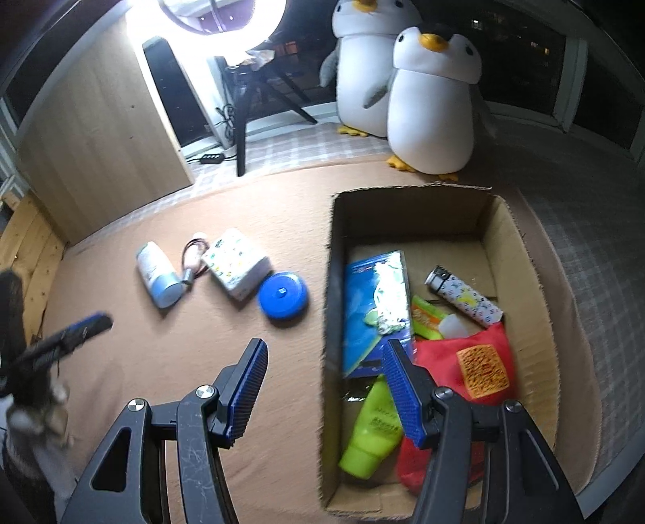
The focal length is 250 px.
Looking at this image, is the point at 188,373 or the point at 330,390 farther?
the point at 188,373

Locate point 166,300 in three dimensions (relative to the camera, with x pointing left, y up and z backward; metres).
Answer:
(0.196, -0.026, -0.266)

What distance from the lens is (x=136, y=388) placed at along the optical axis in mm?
231

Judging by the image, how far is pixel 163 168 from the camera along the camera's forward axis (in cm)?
37.3

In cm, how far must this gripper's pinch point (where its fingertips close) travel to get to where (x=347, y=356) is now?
7.1

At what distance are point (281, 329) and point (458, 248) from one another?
7.98 inches

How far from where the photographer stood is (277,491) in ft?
0.53

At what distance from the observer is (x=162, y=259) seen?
293 mm

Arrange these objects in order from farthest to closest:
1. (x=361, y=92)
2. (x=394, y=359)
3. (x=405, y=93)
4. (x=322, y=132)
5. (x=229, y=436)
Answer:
(x=322, y=132)
(x=361, y=92)
(x=405, y=93)
(x=394, y=359)
(x=229, y=436)

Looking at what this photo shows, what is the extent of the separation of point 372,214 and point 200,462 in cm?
23.8

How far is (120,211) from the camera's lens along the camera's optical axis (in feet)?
1.40

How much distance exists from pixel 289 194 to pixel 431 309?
239 millimetres

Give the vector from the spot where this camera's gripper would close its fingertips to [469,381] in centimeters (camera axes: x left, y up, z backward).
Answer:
(-9.4, -3.0, -0.5)

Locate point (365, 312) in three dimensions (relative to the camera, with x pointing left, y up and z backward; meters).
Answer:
(-0.034, -0.027, -0.206)

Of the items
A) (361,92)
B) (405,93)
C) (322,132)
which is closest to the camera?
(405,93)

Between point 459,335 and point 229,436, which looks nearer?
point 229,436

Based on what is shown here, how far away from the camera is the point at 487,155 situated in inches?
12.43

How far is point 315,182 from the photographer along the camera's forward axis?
0.33 metres

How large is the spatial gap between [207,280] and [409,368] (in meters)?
0.27

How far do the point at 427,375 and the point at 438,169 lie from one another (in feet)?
0.94

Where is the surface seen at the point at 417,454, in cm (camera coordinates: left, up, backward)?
(-6.1, -11.4, -12.5)

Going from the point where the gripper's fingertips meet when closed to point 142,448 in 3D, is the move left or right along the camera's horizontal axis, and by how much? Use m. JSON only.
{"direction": "left", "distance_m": 0.053}

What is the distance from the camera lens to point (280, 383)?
0.700ft

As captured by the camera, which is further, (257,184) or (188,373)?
(257,184)

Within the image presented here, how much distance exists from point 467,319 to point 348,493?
18.7cm

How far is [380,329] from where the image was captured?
190 mm

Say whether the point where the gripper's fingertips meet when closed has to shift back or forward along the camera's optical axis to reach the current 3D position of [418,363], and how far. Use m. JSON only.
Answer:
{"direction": "forward", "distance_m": 0.033}
